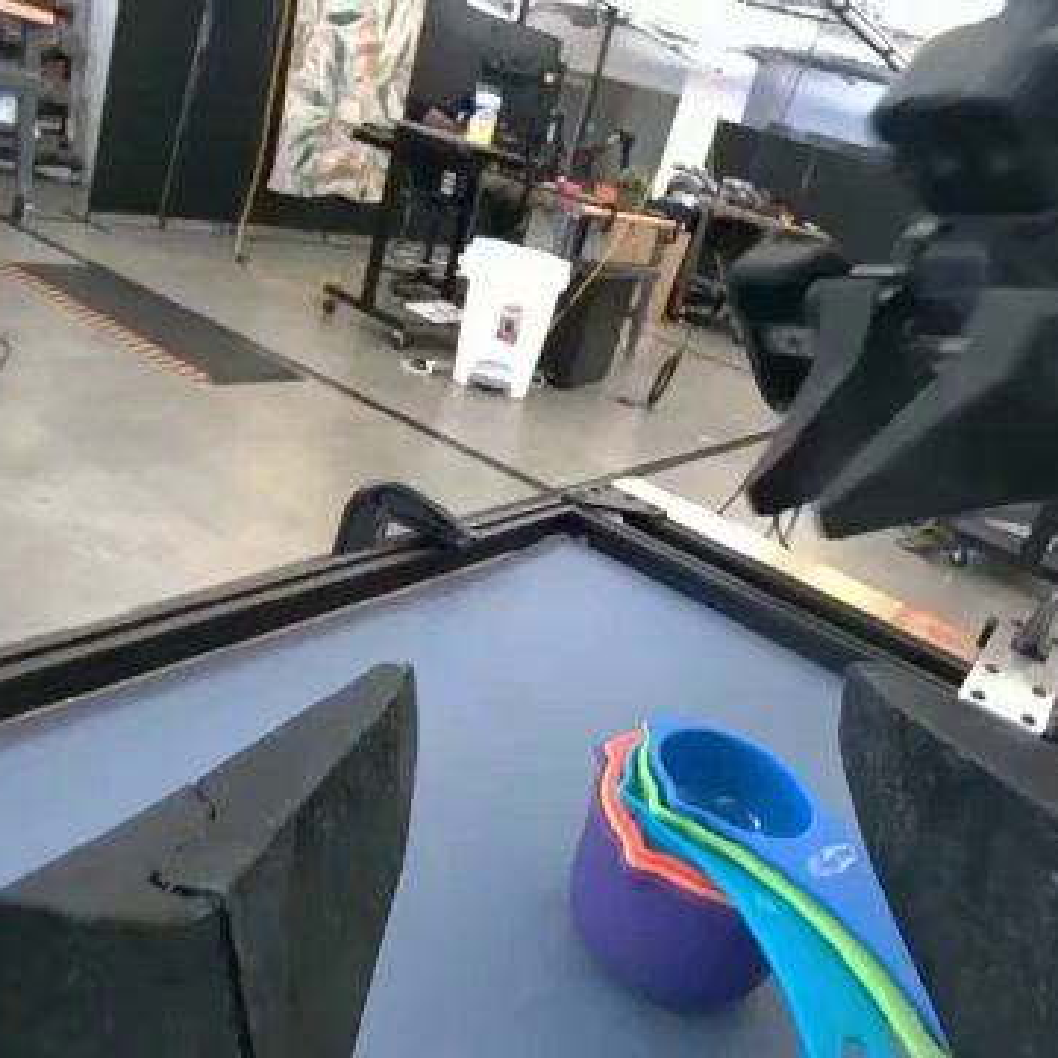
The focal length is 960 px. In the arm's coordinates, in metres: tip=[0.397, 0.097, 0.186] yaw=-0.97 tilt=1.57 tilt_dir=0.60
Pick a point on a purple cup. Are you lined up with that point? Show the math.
Purple cup: pixel (671, 941)
Going straight down, the gripper lands: below the picture
Gap right in the picture ≈ 0.078 m
Gap up in the picture ≈ 0.143 m
Picture right, in the arm's axes = (cos(yaw), sin(yaw)) = (cos(-0.97), sin(-0.97)) = (0.565, -0.825)
Picture up, in the arm's axes = (-sin(yaw), cos(yaw)) = (0.825, 0.565)
Move = gap right * picture right + gap up * picture up = 0.078 * (0.565, -0.825) + 0.143 * (0.825, 0.565) = (0.162, 0.016) m
Goal = tip + move = (0.397, 0.097) + (0.162, 0.016) = (0.559, 0.113) m
Distance to move = sqrt(0.162^2 + 0.016^2) = 0.163 m
Lined up (within 0.02 m)? 0.163 >= 0.02, so no
